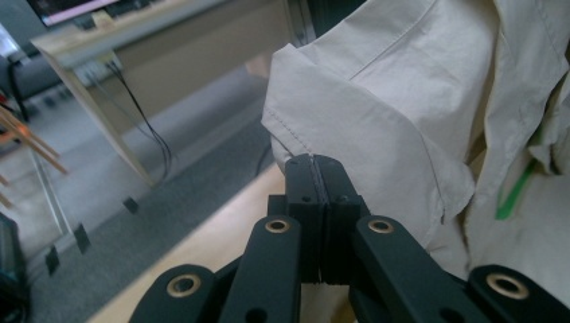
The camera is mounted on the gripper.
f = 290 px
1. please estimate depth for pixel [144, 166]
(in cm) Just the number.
176
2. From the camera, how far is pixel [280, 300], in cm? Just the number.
5
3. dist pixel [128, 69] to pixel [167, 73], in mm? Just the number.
183
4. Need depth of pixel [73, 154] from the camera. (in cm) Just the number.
211
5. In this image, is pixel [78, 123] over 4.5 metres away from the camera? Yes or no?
No.
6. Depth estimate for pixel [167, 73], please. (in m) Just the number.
1.42
